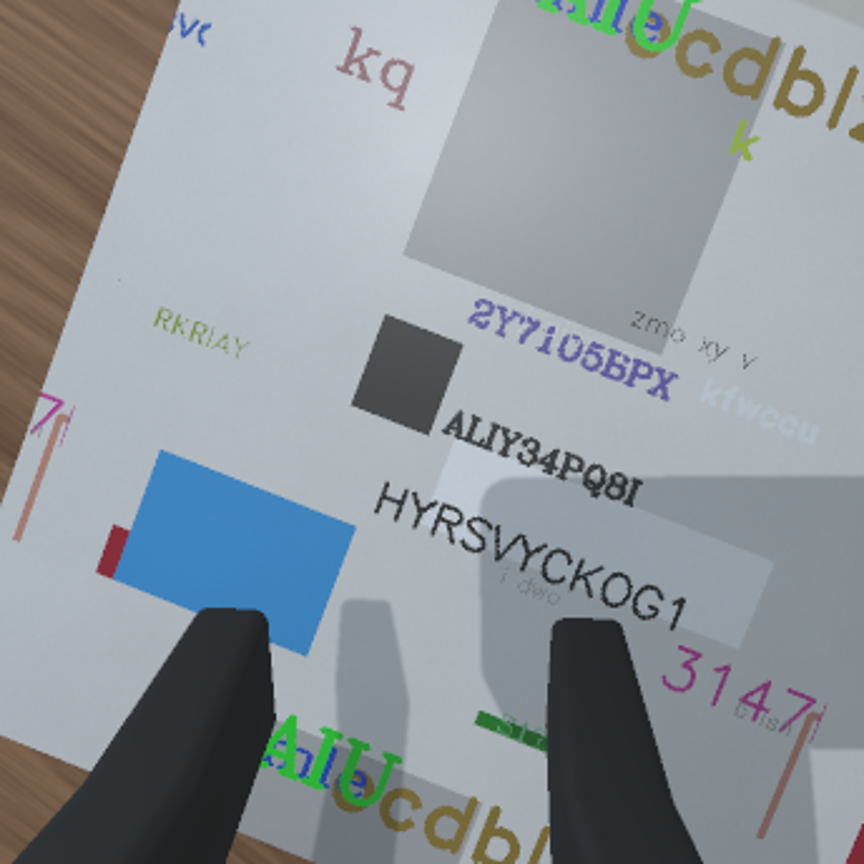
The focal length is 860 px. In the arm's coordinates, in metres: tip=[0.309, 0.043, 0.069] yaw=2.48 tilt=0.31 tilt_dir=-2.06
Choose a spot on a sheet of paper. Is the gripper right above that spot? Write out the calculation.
Sheet of paper: pixel (719, 317)
Where the gripper would land: (457, 555)
Error right in the image: about 0.042 m
Error up in the image: about 0.042 m
Image right, in the arm's axes = (cos(yaw), sin(yaw)) = (cos(2.48), sin(2.48)) = (-0.789, 0.614)
Image up, in the arm's axes = (-sin(yaw), cos(yaw)) = (-0.614, -0.789)
Move = error right * image right + error up * image up = 0.042 * (-0.789, 0.614) + 0.042 * (-0.614, -0.789) = (-0.059, -0.007) m
Target = tip + move = (0.309, 0.043) + (-0.059, -0.007) = (0.250, 0.036) m
Distance to move = sqrt((-0.059)^2 + (-0.007)^2) = 0.059 m
Lined up (within 0.02 m)? 0.059 >= 0.02, so no
